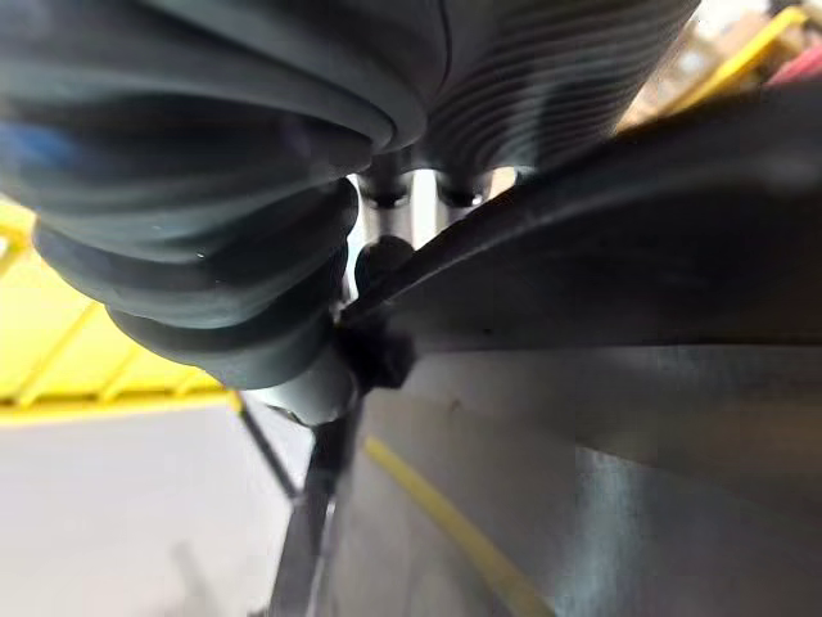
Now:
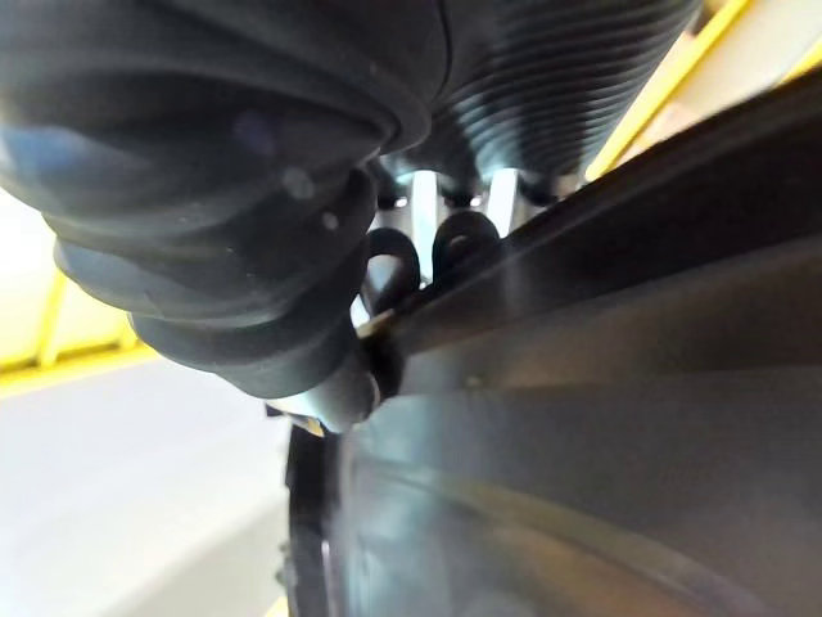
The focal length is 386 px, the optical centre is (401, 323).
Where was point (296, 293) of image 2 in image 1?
on the gripper
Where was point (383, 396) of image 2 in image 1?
on the gripper
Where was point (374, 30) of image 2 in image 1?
on the gripper
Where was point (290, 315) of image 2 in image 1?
on the gripper
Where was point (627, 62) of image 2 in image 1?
on the gripper
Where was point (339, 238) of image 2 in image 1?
on the gripper
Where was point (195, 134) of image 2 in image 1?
on the gripper
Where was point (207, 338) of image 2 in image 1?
on the gripper
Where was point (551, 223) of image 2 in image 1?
on the gripper
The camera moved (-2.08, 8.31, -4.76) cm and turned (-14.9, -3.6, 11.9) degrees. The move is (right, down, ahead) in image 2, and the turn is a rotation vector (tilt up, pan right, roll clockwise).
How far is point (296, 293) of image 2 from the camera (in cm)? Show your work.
Same point in image 1: it moves with the camera, so can't triangulate
Depth by eye ≈ 6.1 cm
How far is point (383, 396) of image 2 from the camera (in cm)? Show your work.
Same point in image 1: it moves with the camera, so can't triangulate
Depth by eye ≈ 9.4 cm
